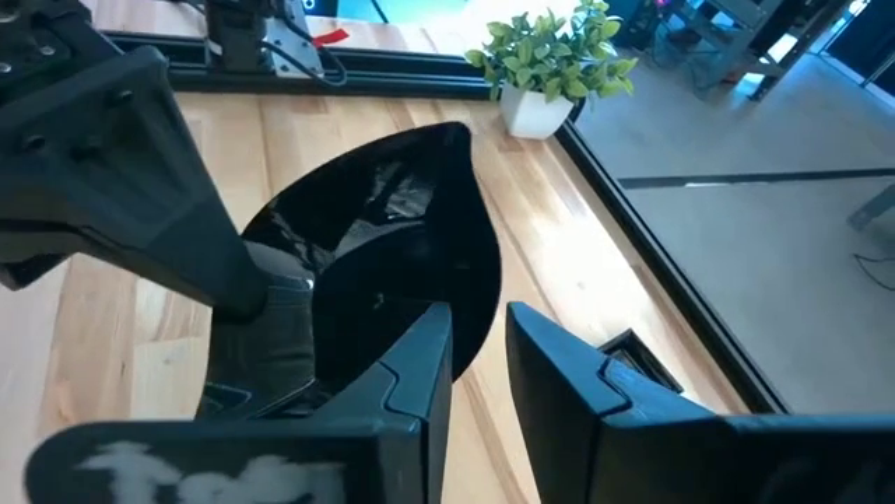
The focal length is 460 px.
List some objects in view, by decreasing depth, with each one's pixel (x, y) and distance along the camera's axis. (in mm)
- potted green plant: [541, 69], 465 mm
- small black tray: [627, 347], 376 mm

